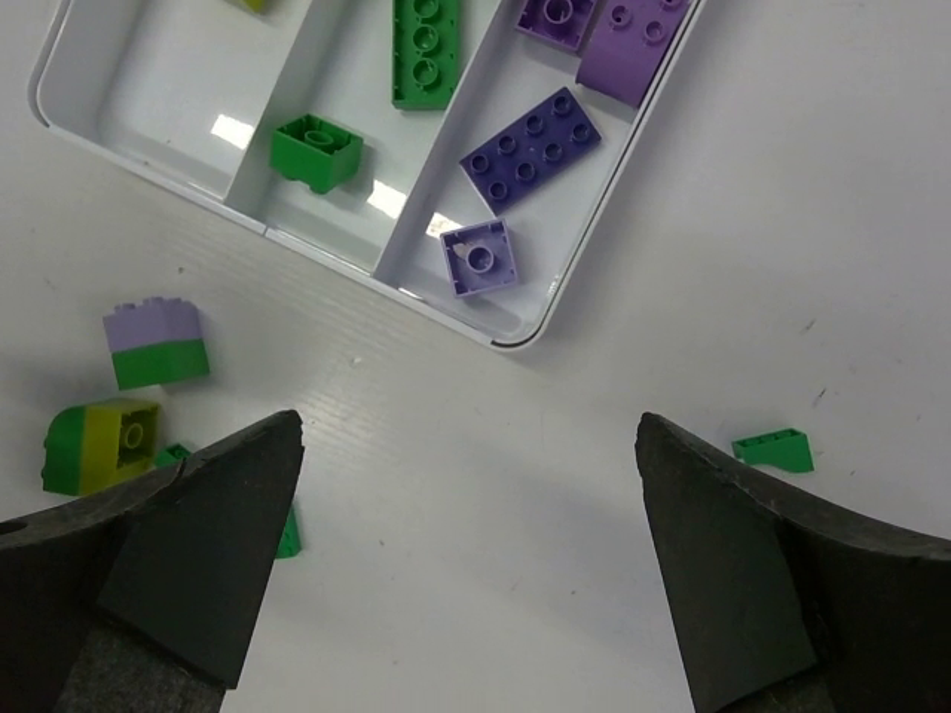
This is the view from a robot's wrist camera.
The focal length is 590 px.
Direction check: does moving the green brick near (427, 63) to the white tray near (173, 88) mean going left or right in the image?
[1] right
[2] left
2
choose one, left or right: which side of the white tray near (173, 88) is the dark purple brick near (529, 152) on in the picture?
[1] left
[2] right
2
